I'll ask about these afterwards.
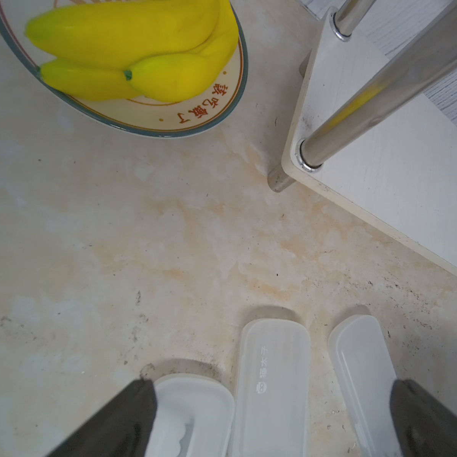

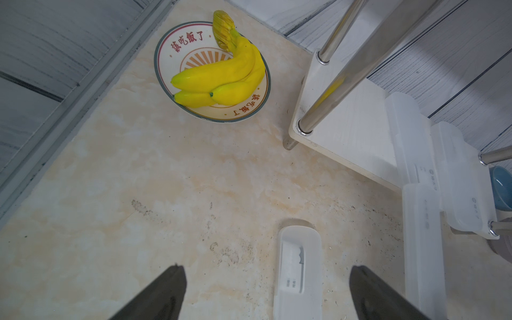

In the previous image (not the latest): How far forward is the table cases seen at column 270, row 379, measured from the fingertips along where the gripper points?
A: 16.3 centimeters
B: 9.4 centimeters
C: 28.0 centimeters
B
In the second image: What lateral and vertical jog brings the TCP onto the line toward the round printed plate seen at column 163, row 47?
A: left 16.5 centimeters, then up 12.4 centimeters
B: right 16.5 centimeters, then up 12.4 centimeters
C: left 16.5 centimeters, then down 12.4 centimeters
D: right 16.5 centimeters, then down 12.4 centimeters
A
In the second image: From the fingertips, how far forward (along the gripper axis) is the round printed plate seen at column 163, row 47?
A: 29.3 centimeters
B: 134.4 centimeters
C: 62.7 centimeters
A
